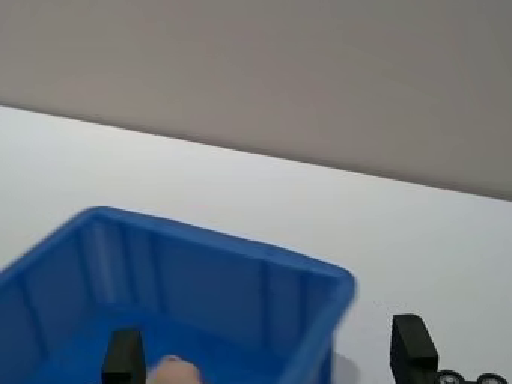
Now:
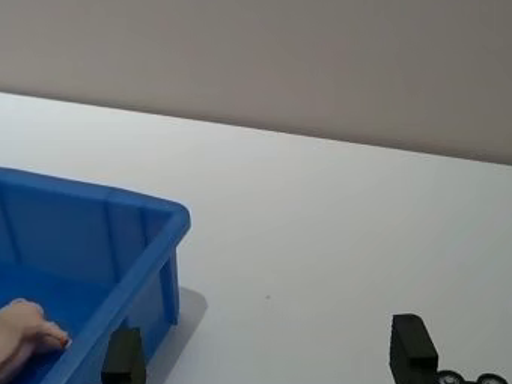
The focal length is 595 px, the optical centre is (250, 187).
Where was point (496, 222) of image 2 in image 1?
out of view
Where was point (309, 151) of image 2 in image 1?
[453, 206]
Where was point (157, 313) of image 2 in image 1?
[311, 382]
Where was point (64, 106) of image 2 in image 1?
[194, 146]
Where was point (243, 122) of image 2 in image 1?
[378, 171]
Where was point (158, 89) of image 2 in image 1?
[291, 133]
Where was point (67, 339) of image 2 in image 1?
out of view
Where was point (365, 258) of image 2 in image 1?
out of view
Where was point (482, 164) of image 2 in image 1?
out of view
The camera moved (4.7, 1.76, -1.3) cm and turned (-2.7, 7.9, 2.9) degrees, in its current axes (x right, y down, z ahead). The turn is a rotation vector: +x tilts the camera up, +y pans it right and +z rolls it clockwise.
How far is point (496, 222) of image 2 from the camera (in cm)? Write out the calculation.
In image 1: out of view, so can't triangulate
Estimated depth: about 43.5 cm
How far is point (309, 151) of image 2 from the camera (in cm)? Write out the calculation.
In image 1: (453, 206)
Lens distortion: small
With the camera's turn undone = (453, 206) rotated by (2.7, -7.9, -2.9) degrees = (365, 170)
Parallax in x = 365 - 309 = 56 px
Pixels from centre = 365 - 250 = 115 px
Depth = (focal length * move right - pixels from centre * move ahead) / parallax = (595 * 4.7 - 115 * (-1.3)) / 56 = (2796.5 - (-149.5)) / 56 = 2946 / 56 = 52.6 cm
